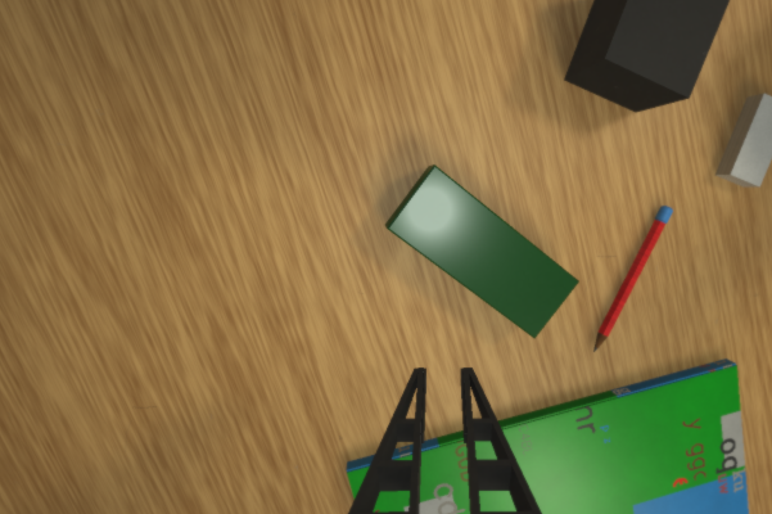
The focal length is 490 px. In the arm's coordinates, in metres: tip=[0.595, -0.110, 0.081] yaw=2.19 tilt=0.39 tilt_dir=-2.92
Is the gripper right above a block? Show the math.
Block: pixel (481, 251)
Going straight down, the gripper lands at: (412, 300)
Error right in the picture ≈ 0.033 m
Error up in the picture ≈ 0.029 m
Picture right, in the arm's axes = (cos(yaw), sin(yaw)) = (cos(2.19), sin(2.19)) = (-0.580, 0.814)
Picture up, in the arm's axes = (-sin(yaw), cos(yaw)) = (-0.814, -0.580)
Move = error right × picture right + error up × picture up = 0.033 × (-0.580, 0.814) + 0.029 × (-0.814, -0.580) = (-0.043, 0.010) m
Target = tip + move = (0.595, -0.110) + (-0.043, 0.010) = (0.552, -0.100) m
Distance to move = √((-0.043)² + 0.010²) = 0.044 m
Lined up (within 0.02 m)? 0.044 ≥ 0.02, so no
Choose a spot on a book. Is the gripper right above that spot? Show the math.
Book: pixel (601, 497)
Going straight down, the gripper lands at: (412, 300)
Error right in the picture ≈ 0.112 m
Error up in the picture ≈ -0.127 m
Picture right, in the arm's axes = (cos(yaw), sin(yaw)) = (cos(2.19), sin(2.19)) = (-0.580, 0.814)
Picture up, in the arm's axes = (-sin(yaw), cos(yaw)) = (-0.814, -0.580)
Move = error right × picture right + error up × picture up = 0.112 × (-0.580, 0.814) + (-0.127) × (-0.814, -0.580) = (0.038, 0.165) m
Target = tip + move = (0.595, -0.110) + (0.038, 0.165) = (0.633, 0.055) m
Distance to move = √(0.038² + 0.165²) = 0.169 m
Lined up (within 0.02 m)? 0.169 ≥ 0.02, so no
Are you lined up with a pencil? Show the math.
Pencil: pixel (633, 274)
Going straight down, the gripper lands at: (412, 300)
Error right in the picture ≈ 0.125 m
Error up in the picture ≈ 0.010 m
Picture right, in the arm's axes = (cos(yaw), sin(yaw)) = (cos(2.19), sin(2.19)) = (-0.580, 0.814)
Picture up, in the arm's axes = (-sin(yaw), cos(yaw)) = (-0.814, -0.580)
Move = error right × picture right + error up × picture up = 0.125 × (-0.580, 0.814) + 0.010 × (-0.814, -0.580) = (-0.081, 0.096) m
Target = tip + move = (0.595, -0.110) + (-0.081, 0.096) = (0.514, -0.014) m
Distance to move = √((-0.081)² + 0.096²) = 0.126 m
Lined up (within 0.02 m)? 0.126 ≥ 0.02, so no
